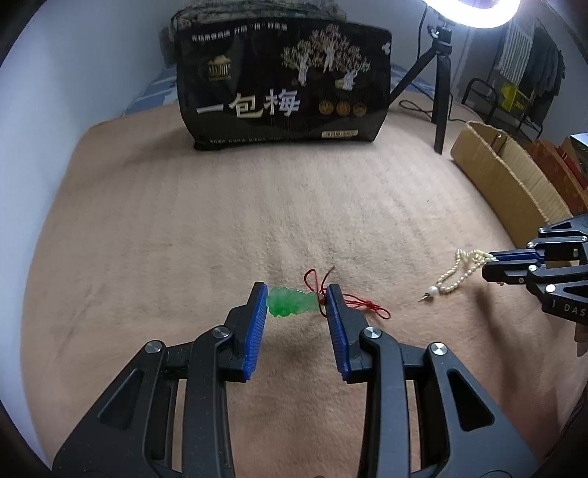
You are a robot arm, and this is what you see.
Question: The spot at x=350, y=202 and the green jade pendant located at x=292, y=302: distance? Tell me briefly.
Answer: It's about 11.8 cm.

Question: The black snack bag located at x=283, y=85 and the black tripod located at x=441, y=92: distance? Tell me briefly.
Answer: It's about 23.7 cm.

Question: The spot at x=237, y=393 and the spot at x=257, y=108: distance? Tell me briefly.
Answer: It's about 25.3 cm.

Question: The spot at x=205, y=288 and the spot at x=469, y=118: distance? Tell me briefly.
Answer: It's about 69.0 cm.

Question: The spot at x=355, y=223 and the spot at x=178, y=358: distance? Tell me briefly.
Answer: It's about 16.2 cm.

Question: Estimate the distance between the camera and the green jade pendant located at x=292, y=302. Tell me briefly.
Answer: Roughly 11.6 cm.

